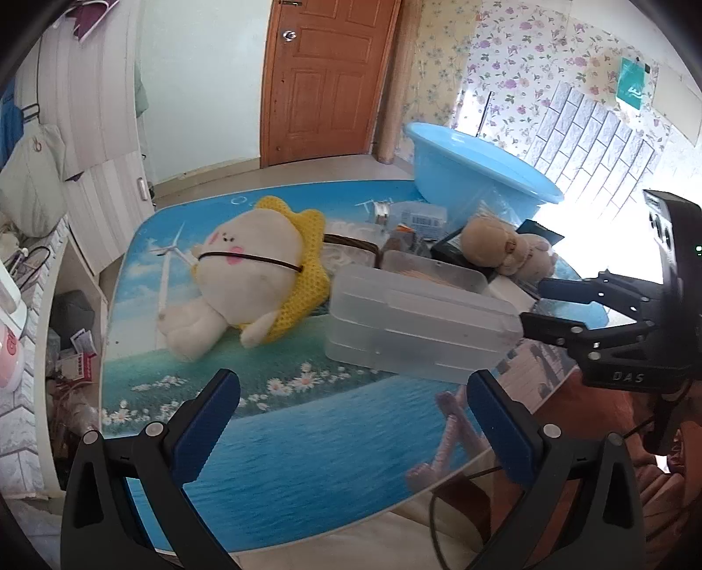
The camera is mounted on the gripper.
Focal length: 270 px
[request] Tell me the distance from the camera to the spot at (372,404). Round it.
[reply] 16 cm.
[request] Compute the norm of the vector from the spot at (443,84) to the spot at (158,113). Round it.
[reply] 166 cm.
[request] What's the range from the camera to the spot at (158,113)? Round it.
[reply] 87 cm.
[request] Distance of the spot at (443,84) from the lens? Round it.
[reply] 125 cm.
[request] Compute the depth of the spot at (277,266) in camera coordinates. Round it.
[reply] 15 cm.
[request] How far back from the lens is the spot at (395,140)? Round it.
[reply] 173 cm.
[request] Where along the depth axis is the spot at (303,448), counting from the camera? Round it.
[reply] 13 cm.
